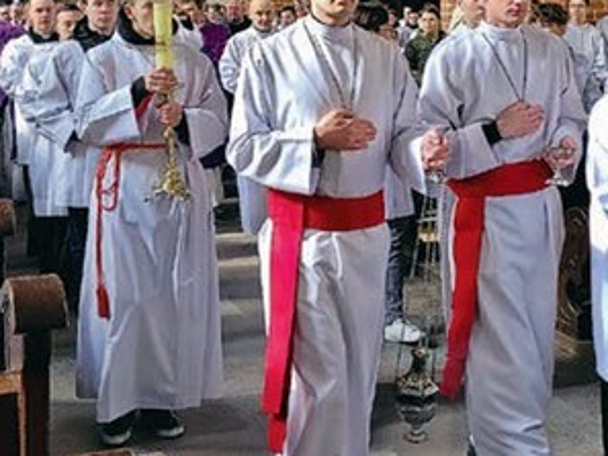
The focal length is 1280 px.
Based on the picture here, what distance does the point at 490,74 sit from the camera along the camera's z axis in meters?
4.49

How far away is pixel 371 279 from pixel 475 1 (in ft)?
6.57

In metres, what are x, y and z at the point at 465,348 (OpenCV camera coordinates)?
(0.57, 0.42, 4.47)

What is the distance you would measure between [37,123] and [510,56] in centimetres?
248

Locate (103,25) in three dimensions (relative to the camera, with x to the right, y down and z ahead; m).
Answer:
(-0.95, -0.96, 6.05)

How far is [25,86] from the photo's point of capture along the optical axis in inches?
275

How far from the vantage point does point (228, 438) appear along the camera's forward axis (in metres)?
5.44

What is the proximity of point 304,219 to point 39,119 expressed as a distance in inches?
97.7

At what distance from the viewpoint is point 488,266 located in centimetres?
444

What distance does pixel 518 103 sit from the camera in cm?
431

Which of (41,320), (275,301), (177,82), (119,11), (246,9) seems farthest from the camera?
(246,9)

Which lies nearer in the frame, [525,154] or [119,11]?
[525,154]

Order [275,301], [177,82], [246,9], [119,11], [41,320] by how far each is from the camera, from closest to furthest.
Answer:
[41,320], [275,301], [177,82], [119,11], [246,9]

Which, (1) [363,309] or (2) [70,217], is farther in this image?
(2) [70,217]

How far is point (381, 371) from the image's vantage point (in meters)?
6.46

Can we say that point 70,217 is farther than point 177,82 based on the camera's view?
Yes

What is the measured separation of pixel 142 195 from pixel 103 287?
0.43m

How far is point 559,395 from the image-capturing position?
596 centimetres

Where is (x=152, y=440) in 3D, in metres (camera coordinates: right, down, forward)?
(-0.64, 0.91, 5.45)

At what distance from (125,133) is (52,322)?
8.22 feet

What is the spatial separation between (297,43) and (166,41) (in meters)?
0.82

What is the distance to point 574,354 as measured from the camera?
21.9ft

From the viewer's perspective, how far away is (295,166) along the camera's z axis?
12.6 ft
